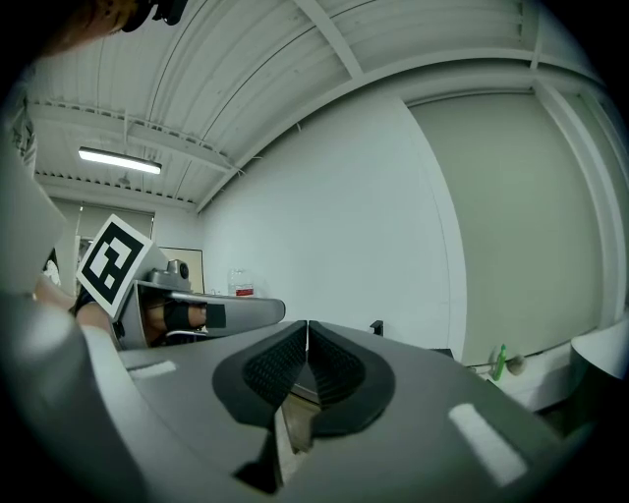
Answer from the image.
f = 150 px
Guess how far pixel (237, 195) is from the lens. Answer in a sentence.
The distance from the camera to pixel (237, 195) is 1.93 meters.
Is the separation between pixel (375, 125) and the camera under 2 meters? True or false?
true
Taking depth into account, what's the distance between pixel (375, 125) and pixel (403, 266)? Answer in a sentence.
As the crow flies, pixel (375, 125) to pixel (403, 266) is 1.03 meters.
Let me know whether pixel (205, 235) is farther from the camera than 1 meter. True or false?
true
